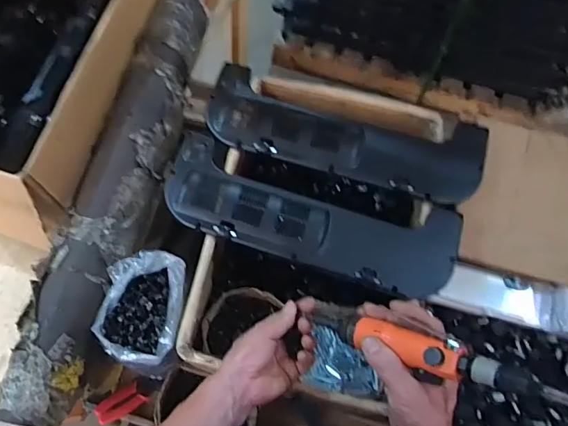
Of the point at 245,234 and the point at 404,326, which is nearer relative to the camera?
the point at 404,326

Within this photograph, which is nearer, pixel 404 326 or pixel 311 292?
pixel 404 326

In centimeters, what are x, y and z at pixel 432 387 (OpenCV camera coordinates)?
(15.2, 18.4, 50.3)

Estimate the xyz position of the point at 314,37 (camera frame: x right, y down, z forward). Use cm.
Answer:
(10.5, -66.5, 186.4)

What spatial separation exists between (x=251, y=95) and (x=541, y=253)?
0.576 meters

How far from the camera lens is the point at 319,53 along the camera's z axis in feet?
6.227

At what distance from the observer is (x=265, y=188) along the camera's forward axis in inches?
30.98

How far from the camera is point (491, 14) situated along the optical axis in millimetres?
1694

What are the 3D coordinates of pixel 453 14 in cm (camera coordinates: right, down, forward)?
(50.2, -59.8, 153.8)

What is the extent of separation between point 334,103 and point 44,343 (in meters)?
0.641

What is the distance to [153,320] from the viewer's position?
28.59 inches

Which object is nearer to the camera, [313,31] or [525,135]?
[525,135]

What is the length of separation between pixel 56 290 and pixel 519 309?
78.7 centimetres

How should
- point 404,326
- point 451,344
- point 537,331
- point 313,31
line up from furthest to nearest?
1. point 313,31
2. point 537,331
3. point 404,326
4. point 451,344

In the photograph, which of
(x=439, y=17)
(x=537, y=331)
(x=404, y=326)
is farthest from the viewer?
(x=439, y=17)

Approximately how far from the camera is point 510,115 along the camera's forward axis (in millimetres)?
1881

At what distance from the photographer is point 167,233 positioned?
1.017 m

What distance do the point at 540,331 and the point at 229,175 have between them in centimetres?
59.6

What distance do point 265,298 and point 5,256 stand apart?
1.852 ft

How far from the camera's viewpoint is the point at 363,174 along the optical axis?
2.661ft

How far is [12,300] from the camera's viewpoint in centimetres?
88.7

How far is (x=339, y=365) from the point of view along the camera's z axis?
0.800m

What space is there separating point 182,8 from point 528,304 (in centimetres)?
83.1
